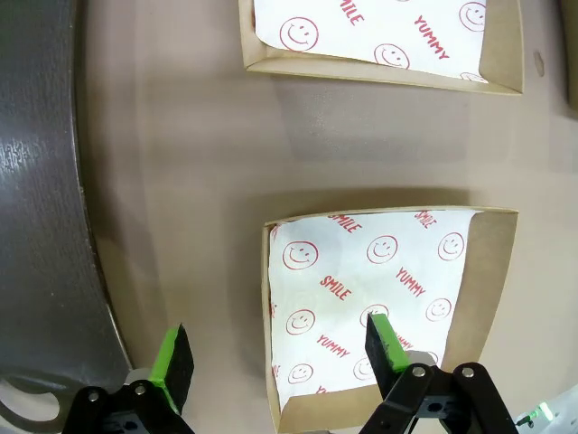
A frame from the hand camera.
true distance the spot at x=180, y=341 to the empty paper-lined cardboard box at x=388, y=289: 0.119 m
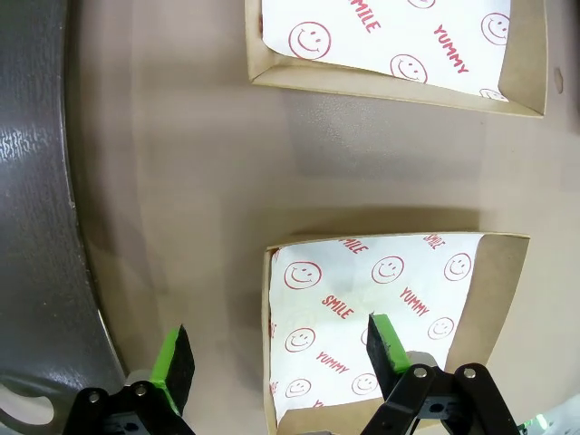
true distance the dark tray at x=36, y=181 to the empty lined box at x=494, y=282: 0.250 m
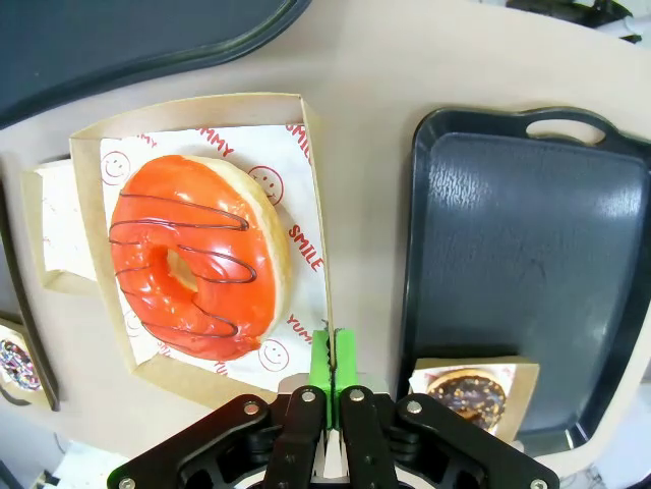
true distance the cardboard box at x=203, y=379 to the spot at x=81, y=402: 0.425 m
